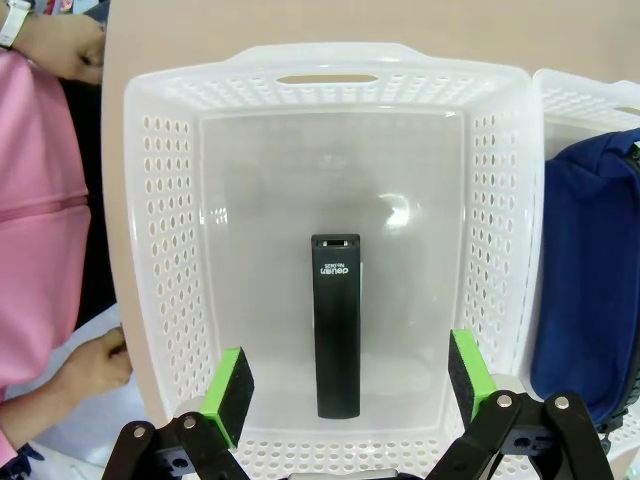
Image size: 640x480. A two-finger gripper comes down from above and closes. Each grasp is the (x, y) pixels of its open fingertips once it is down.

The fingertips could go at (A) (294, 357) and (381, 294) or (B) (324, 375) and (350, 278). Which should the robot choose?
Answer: A

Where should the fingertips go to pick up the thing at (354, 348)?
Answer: [[300, 320], [374, 319]]

